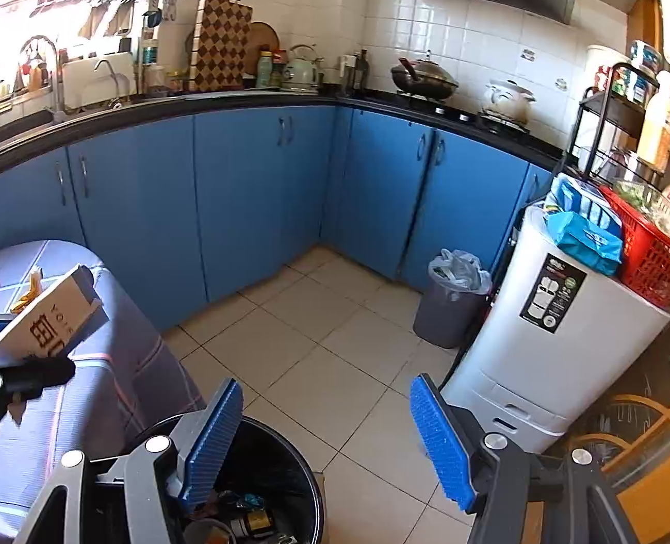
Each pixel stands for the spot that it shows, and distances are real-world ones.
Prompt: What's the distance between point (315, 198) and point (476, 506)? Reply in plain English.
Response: Between point (315, 198) and point (476, 506), the distance is 143.8cm.

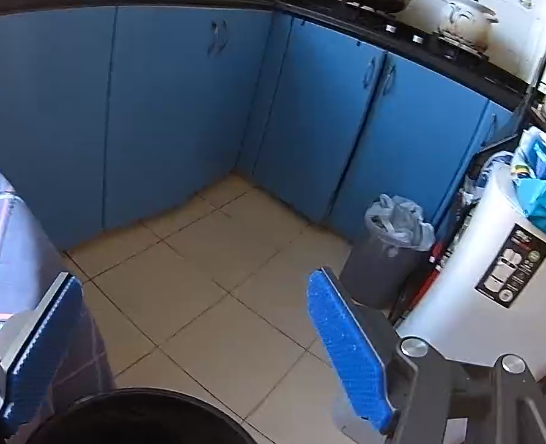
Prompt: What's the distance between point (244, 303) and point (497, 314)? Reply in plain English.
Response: Between point (244, 303) and point (497, 314), the distance is 74.9cm.

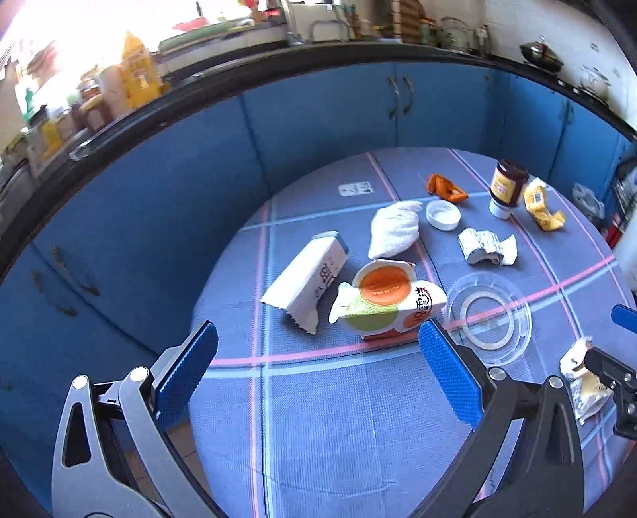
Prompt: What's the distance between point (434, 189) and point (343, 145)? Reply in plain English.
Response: Between point (434, 189) and point (343, 145), the distance is 24.2cm.

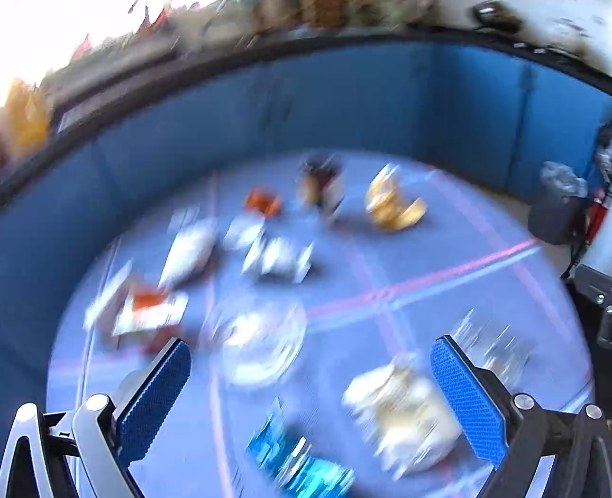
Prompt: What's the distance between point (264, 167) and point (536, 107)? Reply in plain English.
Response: Between point (264, 167) and point (536, 107), the distance is 129.2cm.

